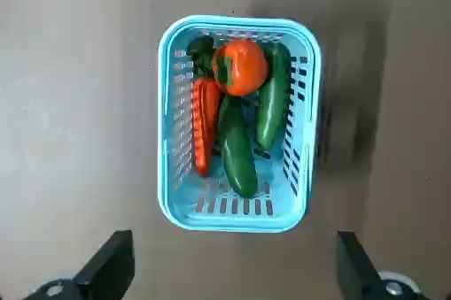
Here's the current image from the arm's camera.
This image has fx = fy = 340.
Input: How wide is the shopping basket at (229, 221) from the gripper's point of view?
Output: 19.9 centimeters
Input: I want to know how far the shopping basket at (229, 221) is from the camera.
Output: 44.9 centimeters
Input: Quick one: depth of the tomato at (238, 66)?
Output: 48.7 centimeters
